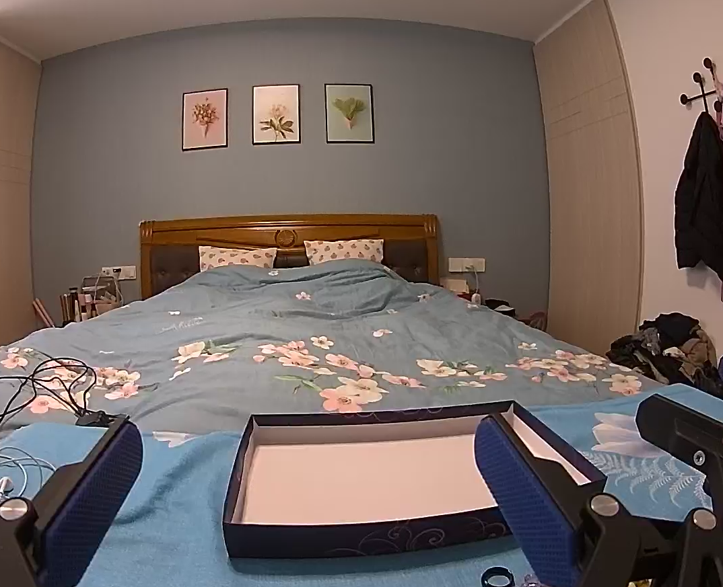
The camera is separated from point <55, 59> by 206 cm.
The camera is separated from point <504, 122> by 254 cm.
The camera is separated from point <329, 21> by 232 cm.
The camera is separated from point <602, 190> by 207 cm.
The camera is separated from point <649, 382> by 77 cm.
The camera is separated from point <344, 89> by 239 cm.
